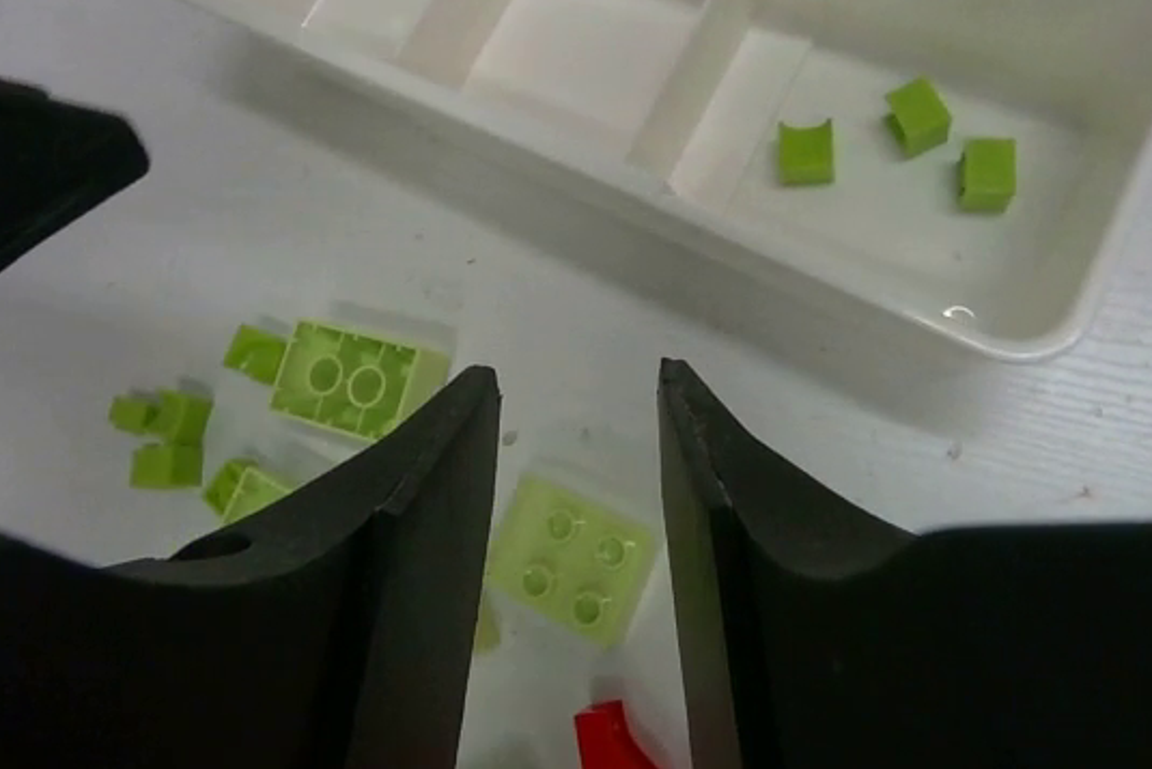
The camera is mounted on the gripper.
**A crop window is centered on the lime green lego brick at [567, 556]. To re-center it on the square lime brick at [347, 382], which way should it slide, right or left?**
Left

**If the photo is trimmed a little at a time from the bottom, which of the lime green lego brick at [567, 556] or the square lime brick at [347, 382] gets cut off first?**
The lime green lego brick

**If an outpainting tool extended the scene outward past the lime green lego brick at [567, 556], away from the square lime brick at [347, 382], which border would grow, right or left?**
Right

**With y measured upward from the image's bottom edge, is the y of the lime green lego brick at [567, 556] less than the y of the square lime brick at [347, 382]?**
Yes

